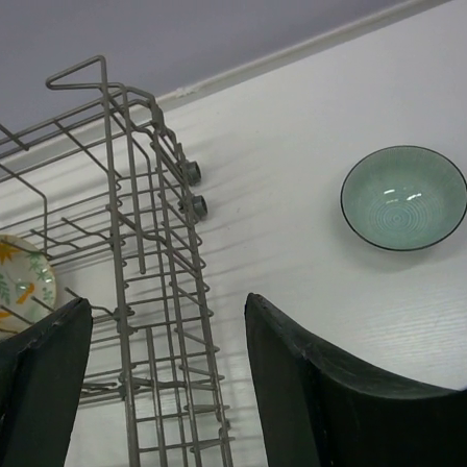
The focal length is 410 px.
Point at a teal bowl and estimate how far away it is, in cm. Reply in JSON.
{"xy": [403, 195], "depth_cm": 42.4}
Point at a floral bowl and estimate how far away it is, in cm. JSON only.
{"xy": [7, 275], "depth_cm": 53.5}
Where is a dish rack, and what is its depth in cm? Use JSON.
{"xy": [165, 334], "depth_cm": 48.4}
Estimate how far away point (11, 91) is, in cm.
58.0
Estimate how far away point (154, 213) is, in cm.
53.5
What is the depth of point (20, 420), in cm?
8.4
